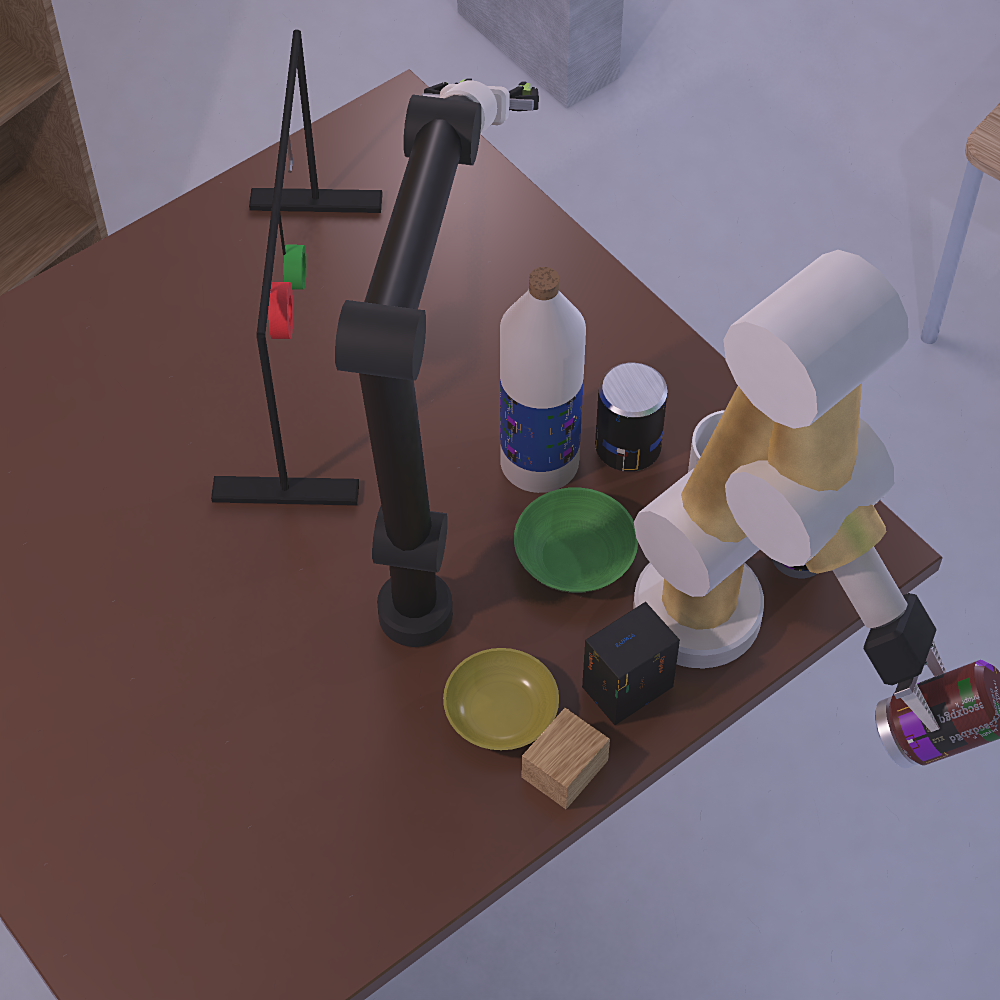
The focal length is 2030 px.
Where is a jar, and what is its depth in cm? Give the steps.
Position in the image: (954, 713)
Endpoints: (930, 678), (957, 753)
Apparent span = √((957 − 930)² + (753 − 678)²) = 80 px
True span ≈ 7.2 cm
Depth = focal length × true span / apparent span = 2030 × 7.2 / 80 = 182.7 cm
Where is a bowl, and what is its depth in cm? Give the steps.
Position in the image: (575, 540)
Endpoints: (576, 488), (576, 592)
Apparent span = 592 − 488 = 104 px
True span ≈ 11.8 cm
Depth = focal length × true span / apparent span = 2030 × 11.8 / 104 = 230.3 cm
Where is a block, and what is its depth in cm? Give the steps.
Position in the image: (565, 758)
Endpoints: (538, 789), (591, 727)
Apparent span = √((591 − 538)² + (789 − 727)²) = 82 px
True span ≈ 8.2 cm
Depth = focal length × true span / apparent span = 2030 × 8.2 / 82 = 203.0 cm
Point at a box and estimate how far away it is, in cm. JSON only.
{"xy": [630, 663], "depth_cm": 200.2}
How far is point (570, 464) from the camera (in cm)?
221.7
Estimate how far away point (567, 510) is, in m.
2.204
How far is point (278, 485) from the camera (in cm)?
222.8
